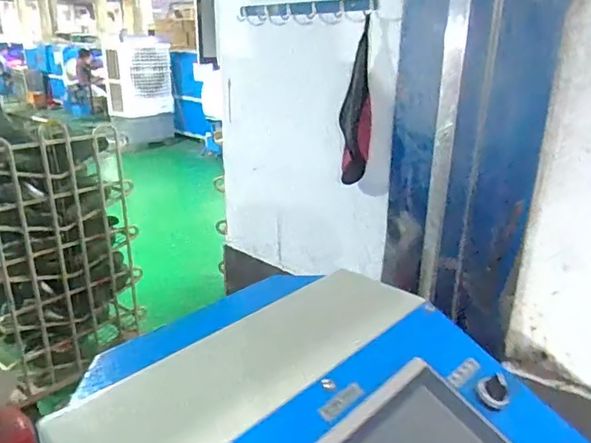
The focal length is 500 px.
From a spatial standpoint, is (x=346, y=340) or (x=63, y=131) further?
(x=63, y=131)

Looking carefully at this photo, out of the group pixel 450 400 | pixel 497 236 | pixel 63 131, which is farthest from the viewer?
pixel 63 131

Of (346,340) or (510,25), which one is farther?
(510,25)

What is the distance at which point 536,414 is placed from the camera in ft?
1.564

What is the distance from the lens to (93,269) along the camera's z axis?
2249mm

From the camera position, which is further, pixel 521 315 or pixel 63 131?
pixel 63 131

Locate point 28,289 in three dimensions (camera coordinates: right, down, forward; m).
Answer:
(-1.086, 0.279, 2.059)

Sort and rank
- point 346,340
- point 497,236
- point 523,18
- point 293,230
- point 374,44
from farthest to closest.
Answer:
point 293,230
point 374,44
point 497,236
point 523,18
point 346,340

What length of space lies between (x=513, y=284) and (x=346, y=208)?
44.0 centimetres

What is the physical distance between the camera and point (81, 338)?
2.268 meters

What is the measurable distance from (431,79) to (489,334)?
0.545 m

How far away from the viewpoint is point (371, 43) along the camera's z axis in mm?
1108

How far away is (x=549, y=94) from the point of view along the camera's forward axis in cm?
86.1

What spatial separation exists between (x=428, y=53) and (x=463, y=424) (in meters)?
0.777

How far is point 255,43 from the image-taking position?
136.9cm

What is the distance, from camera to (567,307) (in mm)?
920

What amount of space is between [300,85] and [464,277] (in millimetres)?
626

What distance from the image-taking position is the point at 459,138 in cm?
101.8

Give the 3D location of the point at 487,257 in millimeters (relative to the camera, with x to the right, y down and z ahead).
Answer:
(394, 75, 1028)

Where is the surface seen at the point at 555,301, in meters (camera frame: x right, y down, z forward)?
(0.484, 0.149, 0.933)

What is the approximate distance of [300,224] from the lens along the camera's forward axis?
141.2cm

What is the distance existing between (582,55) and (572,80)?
4.4 cm

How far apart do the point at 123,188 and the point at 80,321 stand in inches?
24.55
